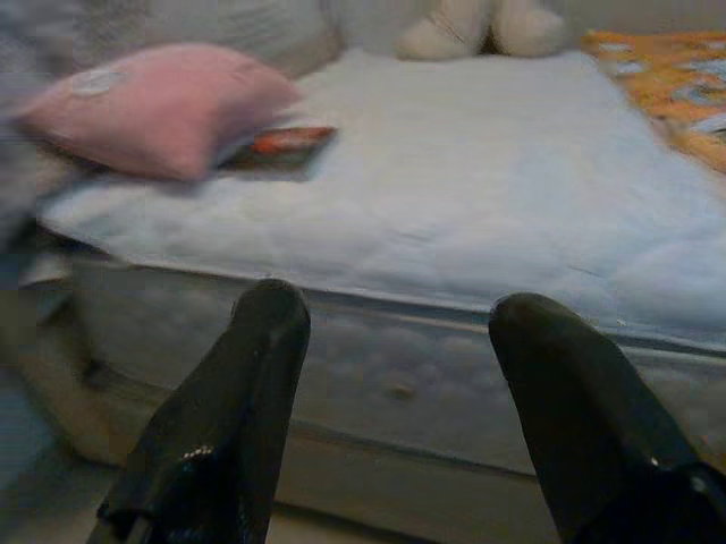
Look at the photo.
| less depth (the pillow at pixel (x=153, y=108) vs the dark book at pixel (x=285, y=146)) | the pillow |
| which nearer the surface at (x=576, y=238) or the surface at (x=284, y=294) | the surface at (x=284, y=294) |
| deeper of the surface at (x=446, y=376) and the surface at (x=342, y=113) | the surface at (x=342, y=113) |
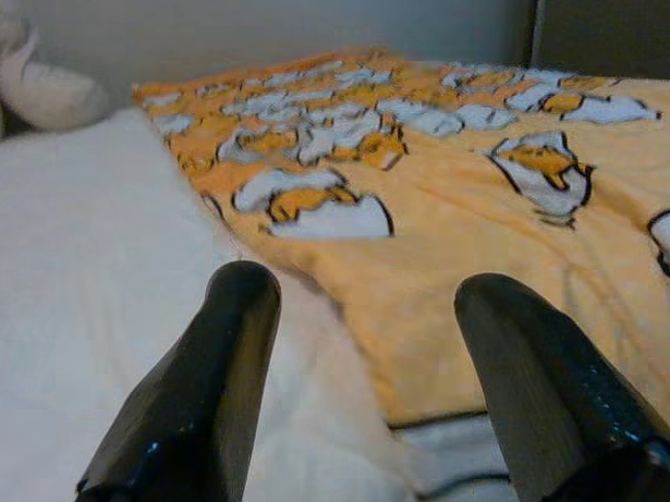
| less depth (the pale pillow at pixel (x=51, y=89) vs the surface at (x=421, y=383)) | the surface at (x=421, y=383) |
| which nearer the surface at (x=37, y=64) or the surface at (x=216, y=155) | the surface at (x=216, y=155) |
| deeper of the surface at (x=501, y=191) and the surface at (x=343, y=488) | the surface at (x=501, y=191) |
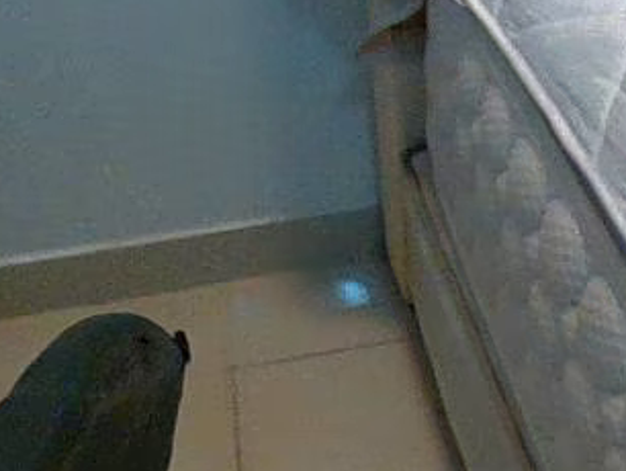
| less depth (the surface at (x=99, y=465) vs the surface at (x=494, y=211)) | the surface at (x=99, y=465) |
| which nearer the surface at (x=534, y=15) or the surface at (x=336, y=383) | the surface at (x=534, y=15) |
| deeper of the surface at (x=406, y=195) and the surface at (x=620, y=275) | the surface at (x=406, y=195) |
